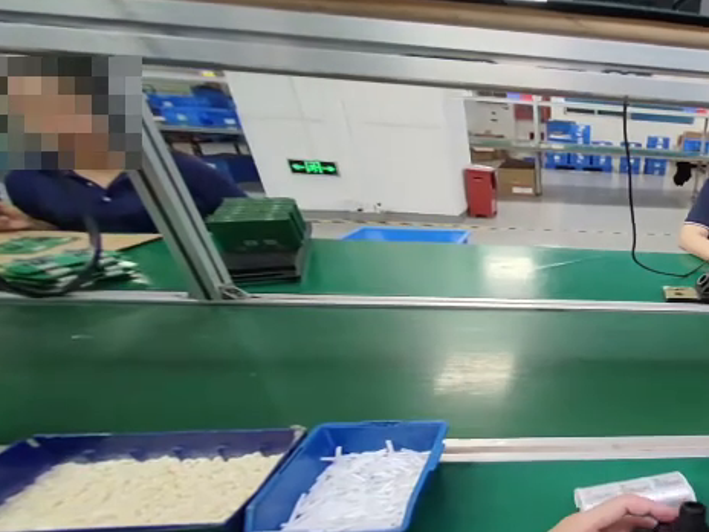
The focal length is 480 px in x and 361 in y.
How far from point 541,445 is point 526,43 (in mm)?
494

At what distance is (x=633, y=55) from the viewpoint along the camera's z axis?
30.6 cm

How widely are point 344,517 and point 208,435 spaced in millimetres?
190

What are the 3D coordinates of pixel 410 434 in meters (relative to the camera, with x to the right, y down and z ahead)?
(0.041, 0.228, 0.536)

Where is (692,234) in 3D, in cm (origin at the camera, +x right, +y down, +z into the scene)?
(78.5, -14.3, 108.1)

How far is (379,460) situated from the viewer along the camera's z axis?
1.729 feet

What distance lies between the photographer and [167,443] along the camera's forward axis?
62.2 centimetres

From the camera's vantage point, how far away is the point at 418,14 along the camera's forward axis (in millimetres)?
352

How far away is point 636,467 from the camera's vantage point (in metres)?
0.422

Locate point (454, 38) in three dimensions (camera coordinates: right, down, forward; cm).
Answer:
(6.0, -19.8, 35.6)

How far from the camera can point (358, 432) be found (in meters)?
0.563

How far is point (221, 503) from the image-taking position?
0.536m

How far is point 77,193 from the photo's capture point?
1.837 meters

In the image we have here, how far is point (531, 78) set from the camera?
353mm
